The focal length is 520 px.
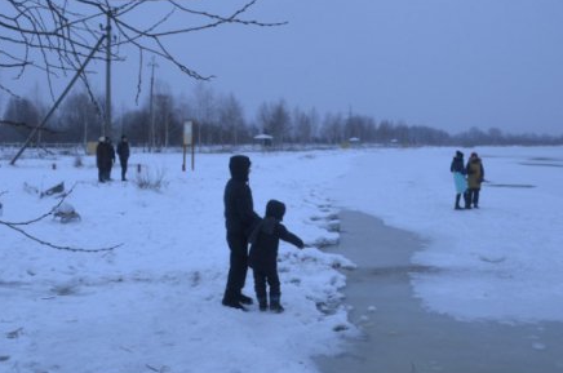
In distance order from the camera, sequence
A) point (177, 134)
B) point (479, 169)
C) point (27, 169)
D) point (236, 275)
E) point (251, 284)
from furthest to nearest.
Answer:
point (177, 134) → point (27, 169) → point (479, 169) → point (251, 284) → point (236, 275)

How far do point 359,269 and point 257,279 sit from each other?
2753mm

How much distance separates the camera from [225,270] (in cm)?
742

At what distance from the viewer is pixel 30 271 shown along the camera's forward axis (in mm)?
7018

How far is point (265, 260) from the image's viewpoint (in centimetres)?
553

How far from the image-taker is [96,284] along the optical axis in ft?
21.9

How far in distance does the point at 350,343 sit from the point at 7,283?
14.8 feet

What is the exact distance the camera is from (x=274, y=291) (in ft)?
18.3

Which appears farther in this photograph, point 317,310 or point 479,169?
point 479,169

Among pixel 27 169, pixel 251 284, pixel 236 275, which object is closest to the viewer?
pixel 236 275

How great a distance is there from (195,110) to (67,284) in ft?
232

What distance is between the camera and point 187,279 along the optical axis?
7.00 meters

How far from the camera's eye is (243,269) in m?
5.71

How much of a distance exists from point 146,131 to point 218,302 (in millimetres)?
54211

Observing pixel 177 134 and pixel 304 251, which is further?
pixel 177 134

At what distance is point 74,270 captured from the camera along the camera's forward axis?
7.20m

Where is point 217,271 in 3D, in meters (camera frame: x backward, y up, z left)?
(-7.38, -1.21, 0.91)

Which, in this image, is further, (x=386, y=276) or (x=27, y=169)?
(x=27, y=169)

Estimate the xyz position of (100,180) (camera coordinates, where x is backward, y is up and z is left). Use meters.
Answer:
(-15.57, 0.19, 5.50)

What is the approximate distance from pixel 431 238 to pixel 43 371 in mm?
8341

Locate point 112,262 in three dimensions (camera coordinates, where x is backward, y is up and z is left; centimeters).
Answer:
(-775, -115, 254)

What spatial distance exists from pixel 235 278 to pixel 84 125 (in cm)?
258

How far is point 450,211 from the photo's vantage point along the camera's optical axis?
1471 cm
